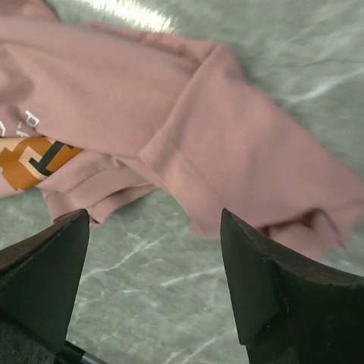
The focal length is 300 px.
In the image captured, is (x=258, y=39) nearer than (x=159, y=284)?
Yes

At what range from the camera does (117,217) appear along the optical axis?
0.285 metres

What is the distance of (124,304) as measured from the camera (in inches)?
12.39

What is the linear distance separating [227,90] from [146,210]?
0.424 ft

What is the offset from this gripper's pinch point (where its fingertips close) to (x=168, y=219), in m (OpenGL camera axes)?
(0.002, -0.017, -0.127)

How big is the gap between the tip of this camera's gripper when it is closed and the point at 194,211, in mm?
72

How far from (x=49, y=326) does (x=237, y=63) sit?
0.663 feet

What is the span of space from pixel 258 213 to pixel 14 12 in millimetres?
262

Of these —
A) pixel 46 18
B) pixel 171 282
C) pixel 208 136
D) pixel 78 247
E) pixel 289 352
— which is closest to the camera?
pixel 289 352

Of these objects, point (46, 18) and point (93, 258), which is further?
point (93, 258)

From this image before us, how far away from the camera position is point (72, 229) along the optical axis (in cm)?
12.0

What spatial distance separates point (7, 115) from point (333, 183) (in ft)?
0.861

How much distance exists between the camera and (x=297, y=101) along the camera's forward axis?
0.228 meters

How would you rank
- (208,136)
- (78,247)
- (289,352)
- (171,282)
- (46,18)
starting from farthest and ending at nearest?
(171,282) → (46,18) → (208,136) → (78,247) → (289,352)

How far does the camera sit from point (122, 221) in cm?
28.5

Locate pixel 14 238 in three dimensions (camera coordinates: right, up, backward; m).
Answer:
(-0.185, -0.062, -0.317)

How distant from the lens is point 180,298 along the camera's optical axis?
0.982 ft

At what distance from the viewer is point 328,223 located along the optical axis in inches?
9.14

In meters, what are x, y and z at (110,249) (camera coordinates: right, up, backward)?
(-0.072, -0.068, -0.297)

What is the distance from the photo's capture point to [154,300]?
306 millimetres

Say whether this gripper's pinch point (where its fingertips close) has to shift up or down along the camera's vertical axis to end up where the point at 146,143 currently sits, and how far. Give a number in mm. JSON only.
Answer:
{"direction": "up", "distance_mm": 46}

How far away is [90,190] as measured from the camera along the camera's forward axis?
0.244 metres

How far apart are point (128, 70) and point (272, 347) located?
0.193 meters

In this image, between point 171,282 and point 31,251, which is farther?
point 171,282

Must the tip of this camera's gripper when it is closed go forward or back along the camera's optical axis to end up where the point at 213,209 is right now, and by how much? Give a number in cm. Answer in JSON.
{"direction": "forward", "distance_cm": 7.1}

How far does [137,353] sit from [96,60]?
30.7cm

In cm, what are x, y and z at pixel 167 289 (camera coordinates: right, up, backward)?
(-1.5, -10.7, -29.9)
